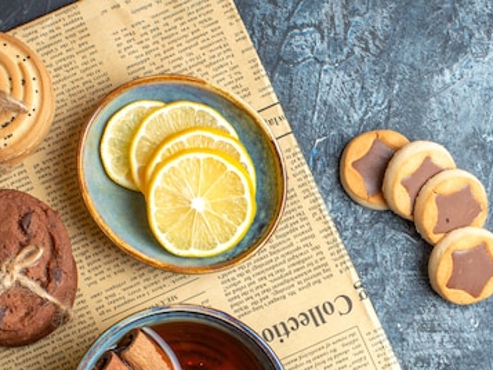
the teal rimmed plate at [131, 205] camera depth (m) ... 0.614
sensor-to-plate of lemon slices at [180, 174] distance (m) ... 0.591
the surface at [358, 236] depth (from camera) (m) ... 0.646
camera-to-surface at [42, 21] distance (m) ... 0.630
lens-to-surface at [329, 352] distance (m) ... 0.641
